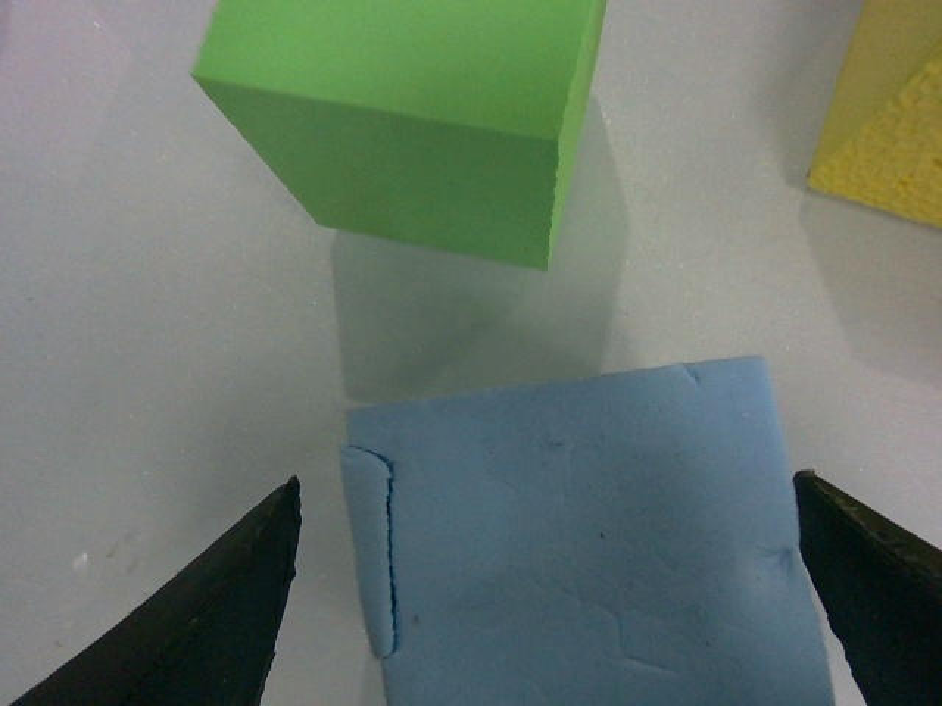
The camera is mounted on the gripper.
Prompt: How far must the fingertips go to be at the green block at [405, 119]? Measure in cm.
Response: 6.4

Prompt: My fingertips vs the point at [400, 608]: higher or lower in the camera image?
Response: higher

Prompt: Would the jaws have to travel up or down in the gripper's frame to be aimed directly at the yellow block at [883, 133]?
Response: up

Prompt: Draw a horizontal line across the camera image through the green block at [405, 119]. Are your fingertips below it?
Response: yes

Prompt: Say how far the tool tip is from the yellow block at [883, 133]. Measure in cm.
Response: 10.5

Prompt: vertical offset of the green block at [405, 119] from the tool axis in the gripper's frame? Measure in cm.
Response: 5.6 up

